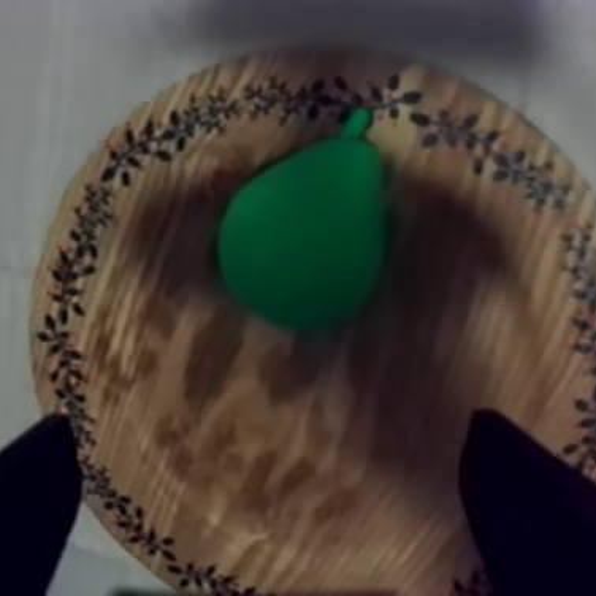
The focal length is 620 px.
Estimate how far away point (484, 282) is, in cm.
26.3
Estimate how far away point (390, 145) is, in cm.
25.7
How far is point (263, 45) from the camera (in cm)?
26.4
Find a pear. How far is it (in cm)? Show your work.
Location: (308, 240)
Edges: (303, 148), (303, 332)
Size in pixels = 332 − 148 = 184 px
Real size ≈ 7.4 cm
Distance from the camera = focal length × real size ÷ size in pixels = 620 × 7.4 ÷ 184 = 24.9 cm
